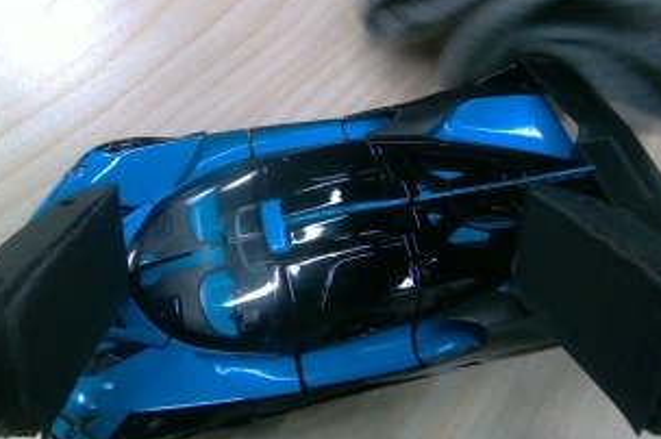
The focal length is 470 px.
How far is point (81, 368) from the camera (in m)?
0.07
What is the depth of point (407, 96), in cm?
15.6
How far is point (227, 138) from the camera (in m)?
0.12
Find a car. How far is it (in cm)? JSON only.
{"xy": [320, 237], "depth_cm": 9.3}
